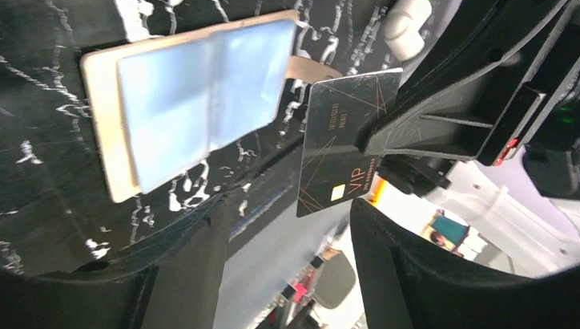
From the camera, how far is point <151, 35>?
184 mm.
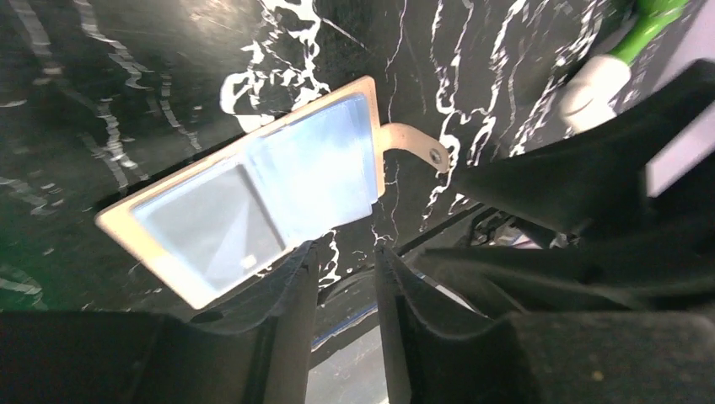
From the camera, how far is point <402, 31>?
204 mm.
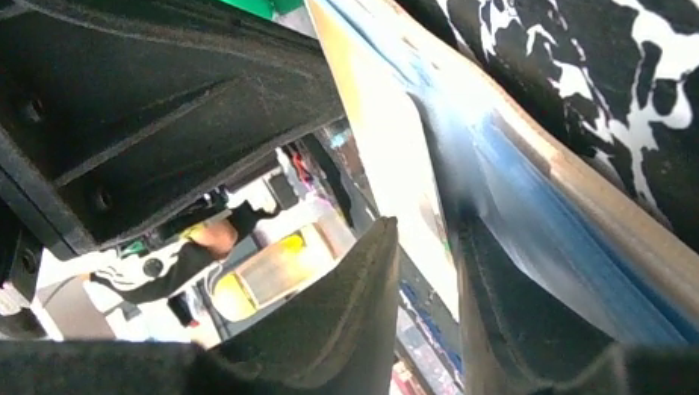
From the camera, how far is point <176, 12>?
157 mm.
